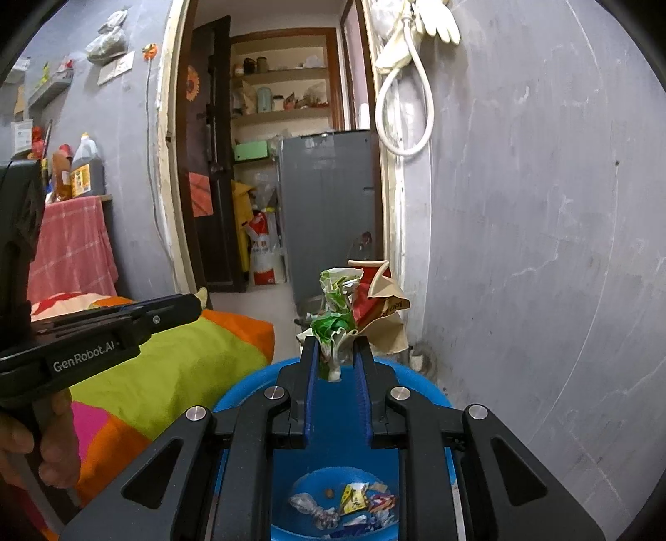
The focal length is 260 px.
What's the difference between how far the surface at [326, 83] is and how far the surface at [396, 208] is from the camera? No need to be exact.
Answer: 3 feet
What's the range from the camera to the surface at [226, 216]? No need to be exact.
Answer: 5 feet
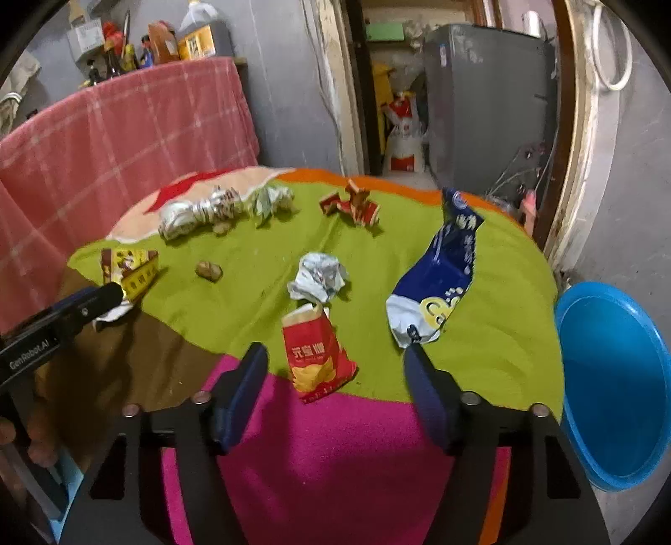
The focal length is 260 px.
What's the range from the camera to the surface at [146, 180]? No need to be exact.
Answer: 1 foot
